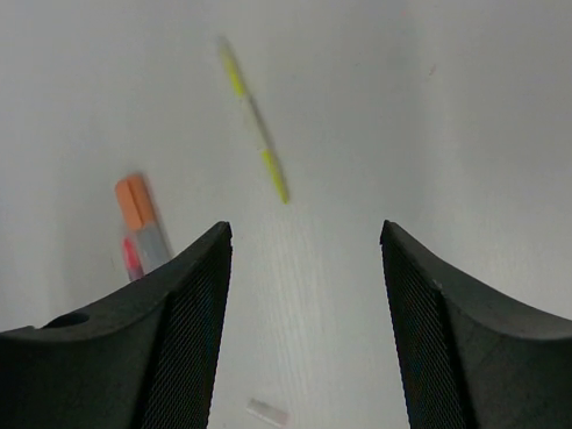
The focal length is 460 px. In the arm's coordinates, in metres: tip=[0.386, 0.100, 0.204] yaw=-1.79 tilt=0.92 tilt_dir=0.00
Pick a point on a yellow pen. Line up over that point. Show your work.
Yellow pen: at (228, 59)
Spot straight below the gripper: (379, 201)
Error right in the picture ≈ -0.121 m
Error up in the picture ≈ 0.113 m
Picture right, in the arm's axes = (cos(yaw), sin(yaw)) = (cos(-1.79), sin(-1.79)) = (-0.217, -0.976)
Picture up, in the arm's axes = (-sin(yaw), cos(yaw)) = (0.976, -0.217)
Move = error right × picture right + error up × picture up = -0.121 × (-0.217, -0.976) + 0.113 × (0.976, -0.217) = (0.137, 0.094) m
Target = tip + move = (0.386, 0.100) + (0.137, 0.094) = (0.523, 0.194) m
Length of the move = √(0.137² + 0.094²) = 0.166 m
Lined up already (within 0.02 m)? 0.166 ≥ 0.02, so no
